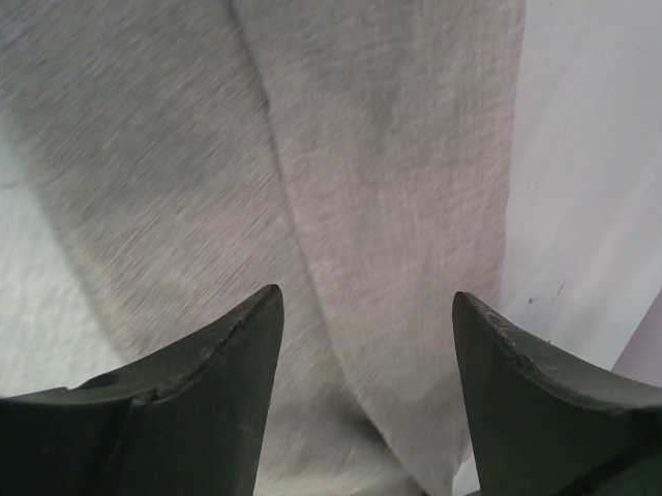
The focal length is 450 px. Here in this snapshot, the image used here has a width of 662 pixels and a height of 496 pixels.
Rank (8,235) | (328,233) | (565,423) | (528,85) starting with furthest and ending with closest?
1. (528,85)
2. (328,233)
3. (8,235)
4. (565,423)

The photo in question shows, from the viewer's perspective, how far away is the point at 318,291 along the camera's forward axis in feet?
0.747

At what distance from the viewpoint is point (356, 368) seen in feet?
0.889

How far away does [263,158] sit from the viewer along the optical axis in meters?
0.180

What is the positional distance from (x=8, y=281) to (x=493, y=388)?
152 mm

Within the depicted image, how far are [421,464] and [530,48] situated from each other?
0.289m

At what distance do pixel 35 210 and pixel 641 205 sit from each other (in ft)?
1.602

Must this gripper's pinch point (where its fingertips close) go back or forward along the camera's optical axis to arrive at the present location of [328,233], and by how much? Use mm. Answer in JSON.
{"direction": "forward", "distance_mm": 65}

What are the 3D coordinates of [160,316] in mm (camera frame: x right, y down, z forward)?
(-68, 28, 186)

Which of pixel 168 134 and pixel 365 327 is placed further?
pixel 365 327

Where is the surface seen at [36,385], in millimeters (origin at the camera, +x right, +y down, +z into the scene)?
(-107, 51, 171)

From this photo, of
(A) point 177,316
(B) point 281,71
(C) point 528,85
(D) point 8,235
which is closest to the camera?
(D) point 8,235

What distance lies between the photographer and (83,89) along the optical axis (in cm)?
13.9

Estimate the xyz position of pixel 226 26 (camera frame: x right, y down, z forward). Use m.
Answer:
(-0.035, -0.074, 0.152)

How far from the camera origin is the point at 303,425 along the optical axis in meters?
0.264

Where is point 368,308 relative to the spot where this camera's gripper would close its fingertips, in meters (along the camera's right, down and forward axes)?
(0.010, 0.016, 0.101)

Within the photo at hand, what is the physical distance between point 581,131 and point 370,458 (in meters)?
0.268

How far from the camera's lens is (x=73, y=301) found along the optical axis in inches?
6.49

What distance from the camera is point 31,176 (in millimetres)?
142

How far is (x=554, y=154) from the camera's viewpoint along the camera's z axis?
0.293 meters

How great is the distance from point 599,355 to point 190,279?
56.5 cm

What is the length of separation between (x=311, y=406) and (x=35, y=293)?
0.524ft

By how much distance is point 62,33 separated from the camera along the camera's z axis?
0.430ft

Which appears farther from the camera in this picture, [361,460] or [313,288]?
[361,460]

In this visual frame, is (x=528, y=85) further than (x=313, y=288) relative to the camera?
Yes

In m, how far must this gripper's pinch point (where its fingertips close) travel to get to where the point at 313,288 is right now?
0.079

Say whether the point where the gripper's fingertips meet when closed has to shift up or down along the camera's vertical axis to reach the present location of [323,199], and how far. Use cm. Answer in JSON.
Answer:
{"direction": "up", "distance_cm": 4.0}
